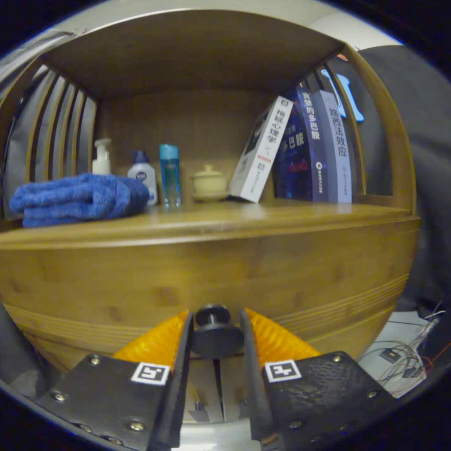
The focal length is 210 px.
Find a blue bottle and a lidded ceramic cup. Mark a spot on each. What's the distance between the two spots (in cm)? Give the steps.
Blue bottle: at (170, 174), depth ≈ 39.6 cm
Lidded ceramic cup: at (209, 182), depth ≈ 37.8 cm
Difference across the image ≈ 8.6 cm
Depth difference = 39.6 − 37.8 = 1.8 cm
Distance = √(difference across the image² + depth difference²) = √(8.6² + 1.8²) = 8.8 cm
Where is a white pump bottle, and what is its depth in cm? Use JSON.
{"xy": [101, 156], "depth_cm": 37.4}
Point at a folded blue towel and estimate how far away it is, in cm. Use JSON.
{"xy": [78, 199], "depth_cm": 18.3}
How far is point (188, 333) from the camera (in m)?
0.111
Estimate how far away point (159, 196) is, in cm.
45.2
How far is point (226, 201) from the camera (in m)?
0.407
